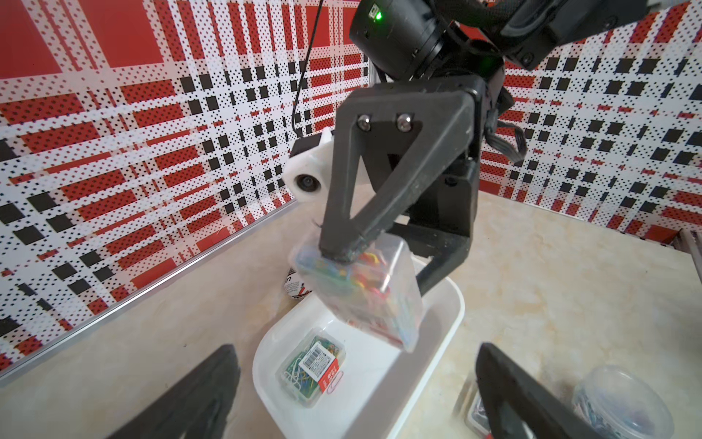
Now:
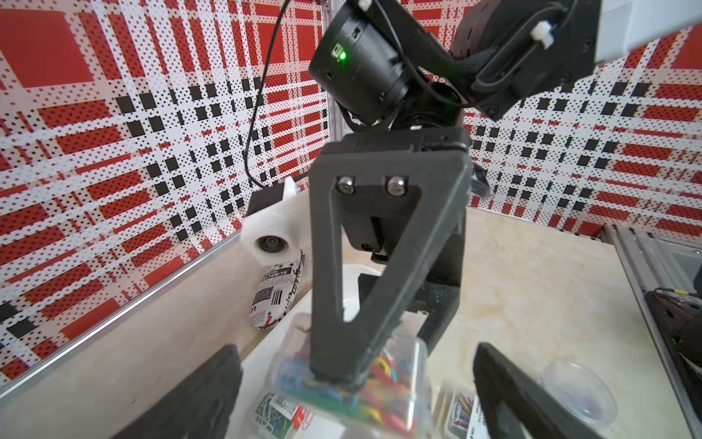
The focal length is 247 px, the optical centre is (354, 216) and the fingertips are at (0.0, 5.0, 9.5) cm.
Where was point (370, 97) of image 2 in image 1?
[404, 56]
